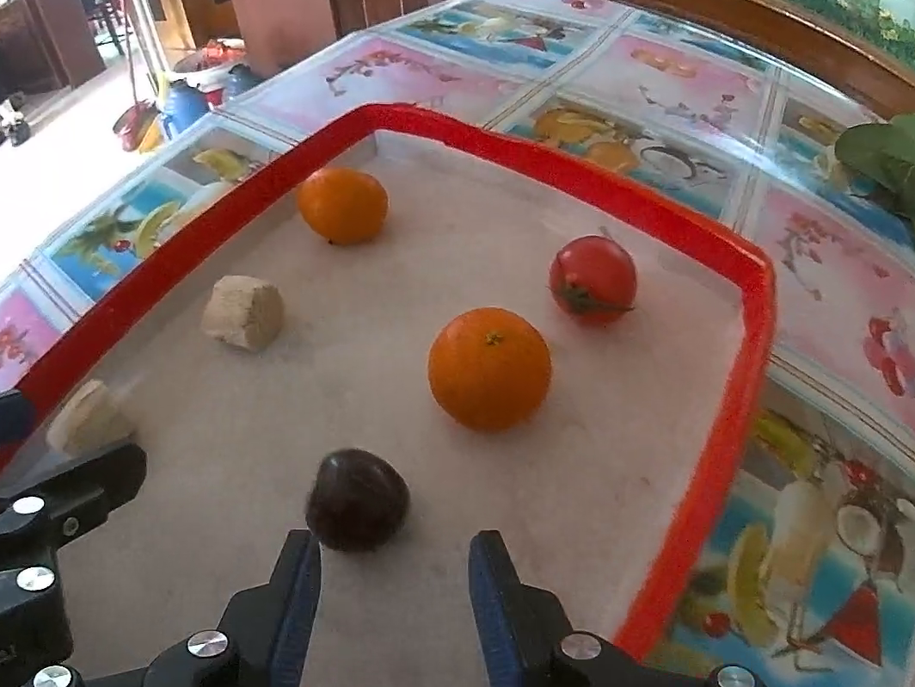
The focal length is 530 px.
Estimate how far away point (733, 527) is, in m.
0.137
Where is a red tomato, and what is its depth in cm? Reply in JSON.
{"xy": [591, 274], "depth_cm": 15.8}
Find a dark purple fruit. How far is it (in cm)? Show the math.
Position in the image: (357, 503)
Endpoints: (341, 551), (375, 456)
Size in pixels = √((375 − 341)² + (551 − 456)²) = 101 px
Actual size ≈ 2.6 cm
Depth = focal length × actual size ÷ size in pixels = 530 × 2.6 ÷ 101 = 13.6 cm
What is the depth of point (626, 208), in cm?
18.5
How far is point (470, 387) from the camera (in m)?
0.144
